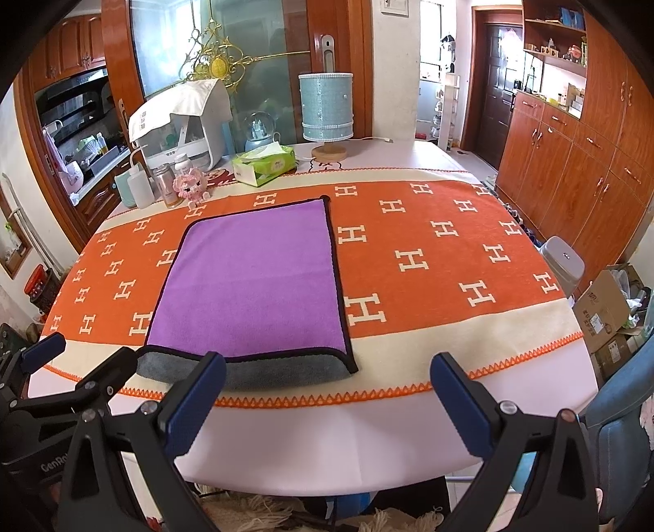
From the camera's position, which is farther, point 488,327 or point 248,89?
point 248,89

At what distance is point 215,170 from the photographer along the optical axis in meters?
0.664

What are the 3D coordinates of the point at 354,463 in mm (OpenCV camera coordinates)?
(27, 182, 201)

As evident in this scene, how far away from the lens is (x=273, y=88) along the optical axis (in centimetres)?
63.2

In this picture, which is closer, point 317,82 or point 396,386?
point 396,386

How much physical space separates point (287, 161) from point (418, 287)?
44.8cm

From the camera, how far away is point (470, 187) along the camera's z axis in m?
0.522

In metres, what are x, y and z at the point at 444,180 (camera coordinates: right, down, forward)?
(0.293, -0.252, 0.540)

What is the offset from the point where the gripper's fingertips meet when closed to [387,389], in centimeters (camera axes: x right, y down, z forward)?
(6.4, 8.2, 12.1)

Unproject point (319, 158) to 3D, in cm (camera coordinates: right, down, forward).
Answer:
(-2.4, -33.6, 62.4)

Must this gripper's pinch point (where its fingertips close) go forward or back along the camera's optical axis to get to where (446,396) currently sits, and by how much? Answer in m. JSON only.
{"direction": "back", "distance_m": 0.034}

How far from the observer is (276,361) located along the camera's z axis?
0.840ft

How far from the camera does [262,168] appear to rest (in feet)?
1.724

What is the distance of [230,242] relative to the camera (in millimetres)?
415

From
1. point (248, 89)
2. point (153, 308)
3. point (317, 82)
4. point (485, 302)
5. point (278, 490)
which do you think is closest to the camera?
point (278, 490)

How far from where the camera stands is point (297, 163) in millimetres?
635

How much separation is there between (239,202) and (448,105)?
3.019 m

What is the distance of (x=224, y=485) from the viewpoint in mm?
183

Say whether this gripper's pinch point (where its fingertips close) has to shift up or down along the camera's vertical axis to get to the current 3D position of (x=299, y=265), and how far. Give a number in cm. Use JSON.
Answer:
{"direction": "up", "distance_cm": 6.0}

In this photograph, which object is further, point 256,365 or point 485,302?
point 485,302

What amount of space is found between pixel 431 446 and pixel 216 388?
22.7cm

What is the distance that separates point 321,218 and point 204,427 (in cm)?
37.6

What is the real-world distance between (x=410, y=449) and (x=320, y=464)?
9.3 cm

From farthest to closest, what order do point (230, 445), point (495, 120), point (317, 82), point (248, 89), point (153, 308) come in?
point (495, 120), point (248, 89), point (317, 82), point (153, 308), point (230, 445)

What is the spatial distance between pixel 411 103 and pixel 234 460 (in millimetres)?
985

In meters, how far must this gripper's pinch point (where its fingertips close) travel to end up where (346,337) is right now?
0.166

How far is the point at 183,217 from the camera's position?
19.70 inches
